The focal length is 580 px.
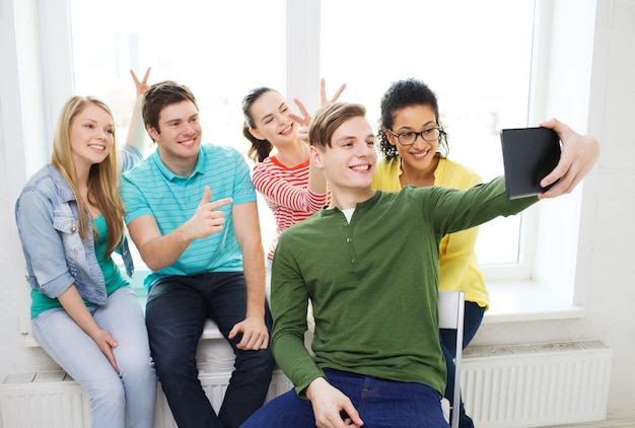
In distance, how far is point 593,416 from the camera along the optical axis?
7.47 ft

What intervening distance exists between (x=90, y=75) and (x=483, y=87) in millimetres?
1613

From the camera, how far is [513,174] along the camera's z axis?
120cm

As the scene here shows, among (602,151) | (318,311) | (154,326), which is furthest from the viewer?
(602,151)

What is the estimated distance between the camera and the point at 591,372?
225cm

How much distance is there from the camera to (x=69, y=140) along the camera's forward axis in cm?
184

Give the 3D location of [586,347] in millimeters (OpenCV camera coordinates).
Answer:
(1056, 523, 2281)

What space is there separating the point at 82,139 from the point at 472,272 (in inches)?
53.3

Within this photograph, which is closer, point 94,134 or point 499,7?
point 94,134

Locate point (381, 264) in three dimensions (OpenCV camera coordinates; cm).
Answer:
(17, 13, 150)

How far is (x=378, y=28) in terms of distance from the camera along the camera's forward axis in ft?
7.76

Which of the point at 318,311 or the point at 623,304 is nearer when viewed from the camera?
the point at 318,311

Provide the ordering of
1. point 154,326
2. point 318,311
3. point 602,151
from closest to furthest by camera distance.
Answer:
point 318,311 → point 154,326 → point 602,151

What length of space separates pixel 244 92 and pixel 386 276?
1147 mm

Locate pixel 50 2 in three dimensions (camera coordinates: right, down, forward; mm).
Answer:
(-980, -775, 2133)

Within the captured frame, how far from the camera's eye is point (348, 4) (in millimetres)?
2326

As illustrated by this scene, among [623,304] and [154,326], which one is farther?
[623,304]

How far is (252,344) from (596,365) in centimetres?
136

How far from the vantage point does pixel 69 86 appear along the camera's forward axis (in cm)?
221

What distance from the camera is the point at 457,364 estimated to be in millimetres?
1644

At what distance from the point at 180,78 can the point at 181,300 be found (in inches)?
35.1

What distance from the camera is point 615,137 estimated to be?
2.25 metres

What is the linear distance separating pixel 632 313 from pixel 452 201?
139cm
